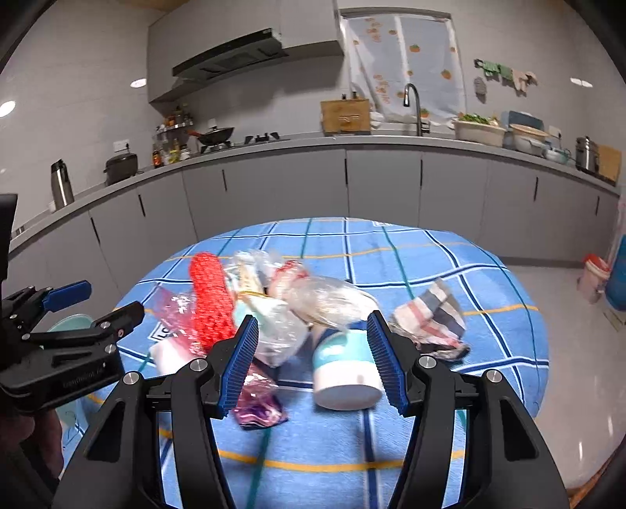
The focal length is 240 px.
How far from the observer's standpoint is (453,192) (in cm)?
118.9

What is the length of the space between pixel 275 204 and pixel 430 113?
1.404 metres

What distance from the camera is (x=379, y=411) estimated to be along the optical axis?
0.533 feet

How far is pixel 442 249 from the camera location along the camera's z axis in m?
0.345

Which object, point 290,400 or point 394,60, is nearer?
point 290,400

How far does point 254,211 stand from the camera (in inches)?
63.62

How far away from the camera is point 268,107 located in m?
1.738

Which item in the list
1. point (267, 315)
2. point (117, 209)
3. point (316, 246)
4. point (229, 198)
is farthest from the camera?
point (229, 198)

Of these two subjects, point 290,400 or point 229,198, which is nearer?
point 290,400

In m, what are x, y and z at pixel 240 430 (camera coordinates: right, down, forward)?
(-0.056, 0.142, 0.155)

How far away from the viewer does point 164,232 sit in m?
1.524

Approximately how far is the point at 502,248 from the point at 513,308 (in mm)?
1437

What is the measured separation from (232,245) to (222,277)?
0.263 m

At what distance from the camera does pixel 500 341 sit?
18.4cm

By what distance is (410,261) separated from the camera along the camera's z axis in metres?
0.349

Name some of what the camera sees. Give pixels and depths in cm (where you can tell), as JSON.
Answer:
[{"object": "red mesh roll", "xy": [209, 302]}, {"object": "striped cloth", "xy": [434, 321], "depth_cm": 19.6}]

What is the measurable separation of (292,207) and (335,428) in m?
1.452

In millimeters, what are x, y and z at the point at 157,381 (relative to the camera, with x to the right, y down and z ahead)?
(-56, 46, 67)
